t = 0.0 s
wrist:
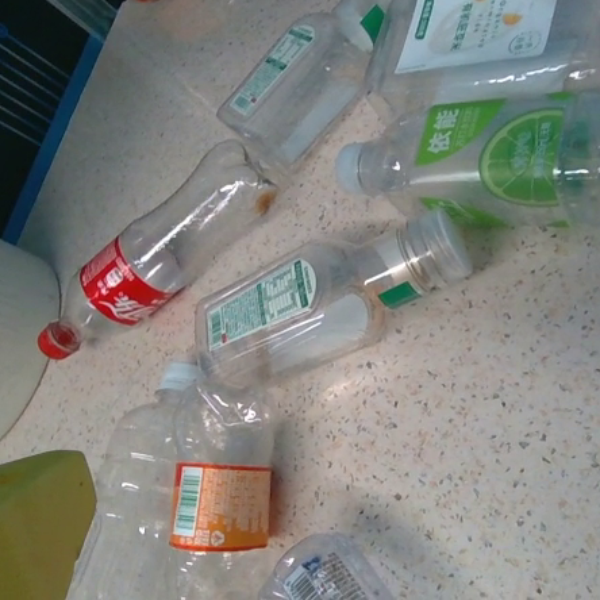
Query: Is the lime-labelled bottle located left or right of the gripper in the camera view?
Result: right
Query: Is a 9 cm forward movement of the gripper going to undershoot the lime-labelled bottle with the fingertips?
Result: yes
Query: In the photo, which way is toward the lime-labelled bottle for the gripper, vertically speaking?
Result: up
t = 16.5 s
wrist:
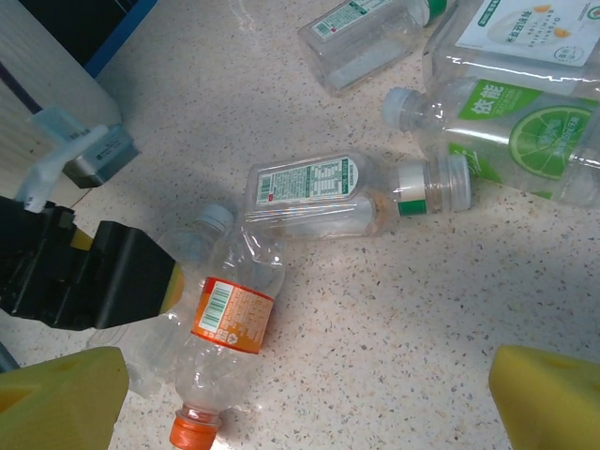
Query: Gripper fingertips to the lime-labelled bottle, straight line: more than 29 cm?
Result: no
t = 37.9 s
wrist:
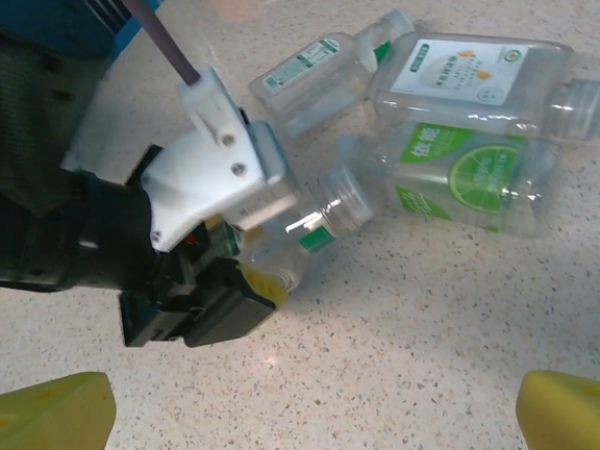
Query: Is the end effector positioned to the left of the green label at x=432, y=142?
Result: yes
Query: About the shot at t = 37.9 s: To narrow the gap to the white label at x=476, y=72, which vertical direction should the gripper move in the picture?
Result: up
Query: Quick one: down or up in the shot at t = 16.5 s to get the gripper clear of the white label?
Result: down
